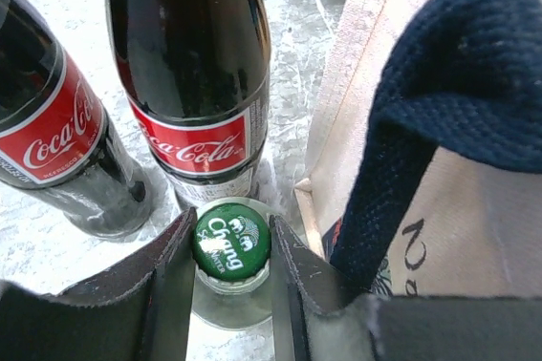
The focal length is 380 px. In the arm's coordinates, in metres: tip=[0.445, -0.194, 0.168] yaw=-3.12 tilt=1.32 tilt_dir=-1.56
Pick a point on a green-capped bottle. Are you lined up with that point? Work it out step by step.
Green-capped bottle: at (233, 232)
Where the gripper would land if it went straight down: (235, 221)
Gap right in the picture ~ 0.000 m
Gap up in the picture ~ -0.010 m
Picture right, in the arm's axes = (cos(yaw), sin(yaw)) = (cos(-3.12), sin(-3.12)) = (-1.000, -0.022)
Picture up, in the arm's axes = (-sin(yaw), cos(yaw)) = (0.022, -1.000)
Move = gap right * picture right + gap up * picture up = 0.000 * (-1.000, -0.022) + (-0.010) * (0.022, -1.000) = (0.000, 0.010) m
Goal = tip + move = (0.445, -0.194) + (0.000, 0.010) = (0.445, -0.184) m
Distance to move = sqrt(0.000**2 + 0.010**2) = 0.010 m
Lined up (within 0.02 m)? 0.010 < 0.02, so yes
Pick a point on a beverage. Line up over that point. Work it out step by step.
Beverage: at (188, 29)
Where the gripper would land if it went straight down: (235, 221)
Gap right in the picture ~ -0.015 m
Gap up in the picture ~ 0.039 m
Picture right, in the arm's axes = (cos(yaw), sin(yaw)) = (cos(-3.12), sin(-3.12)) = (-1.000, -0.022)
Picture up, in the arm's axes = (-sin(yaw), cos(yaw)) = (0.022, -1.000)
Move = gap right * picture right + gap up * picture up = -0.015 * (-1.000, -0.022) + 0.039 * (0.022, -1.000) = (0.016, -0.039) m
Goal = tip + move = (0.445, -0.194) + (0.016, -0.039) = (0.461, -0.233) m
Distance to move = sqrt(0.016**2 + (-0.039)**2) = 0.042 m
Lined up before moving (within 0.02 m)? 0.042 >= 0.02, so no
